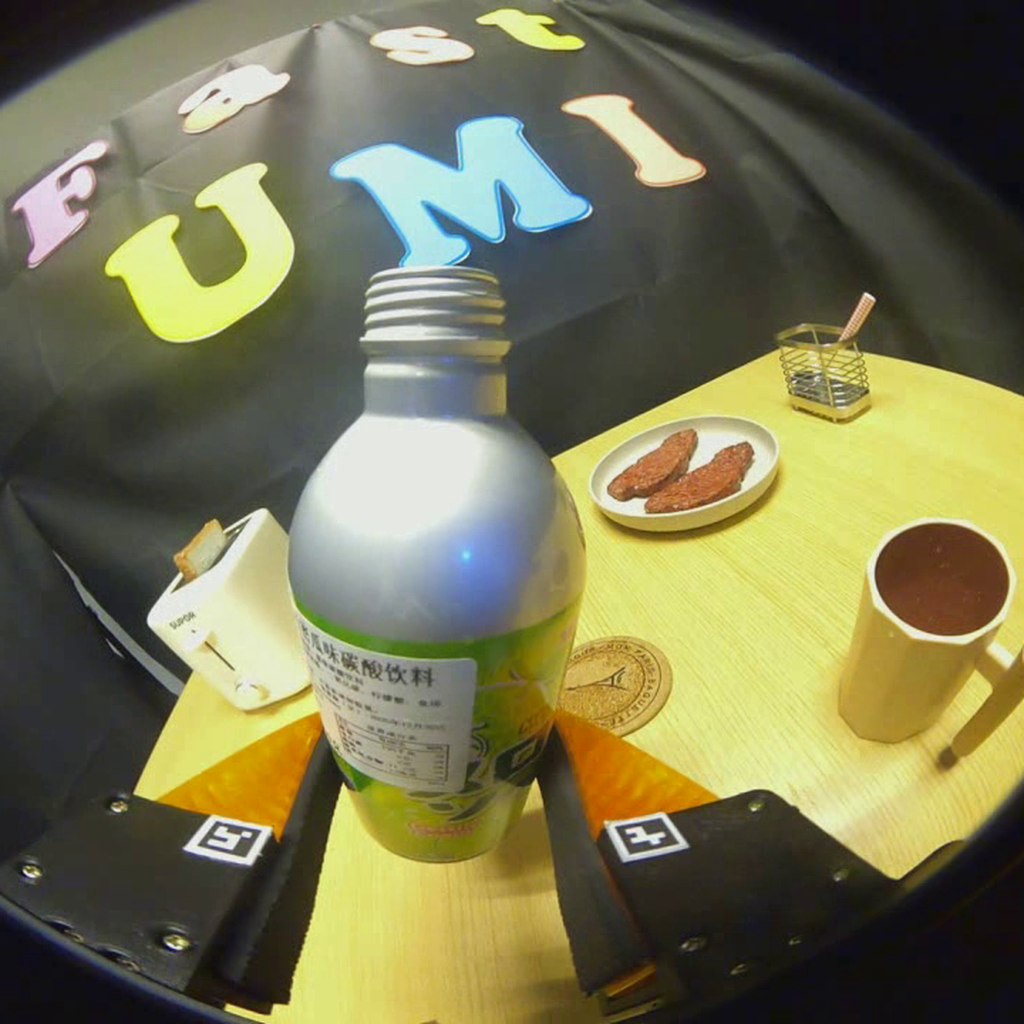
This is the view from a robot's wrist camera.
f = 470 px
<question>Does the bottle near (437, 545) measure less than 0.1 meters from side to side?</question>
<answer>Yes</answer>
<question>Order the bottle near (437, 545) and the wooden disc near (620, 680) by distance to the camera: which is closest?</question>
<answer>bottle</answer>
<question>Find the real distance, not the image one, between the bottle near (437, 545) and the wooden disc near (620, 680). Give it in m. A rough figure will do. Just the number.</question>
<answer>0.25</answer>
